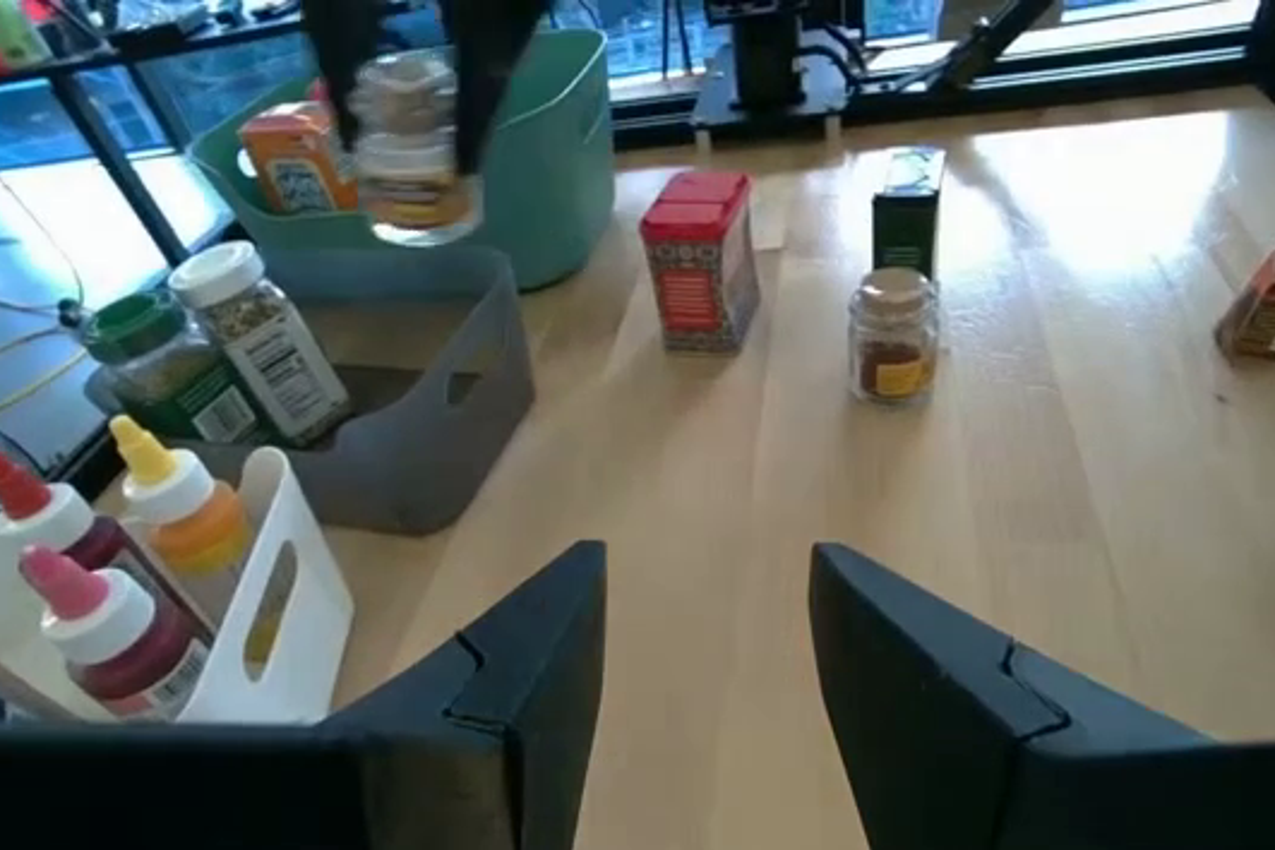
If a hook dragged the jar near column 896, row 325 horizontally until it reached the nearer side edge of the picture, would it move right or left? Right
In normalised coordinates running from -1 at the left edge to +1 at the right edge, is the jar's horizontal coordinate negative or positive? Positive
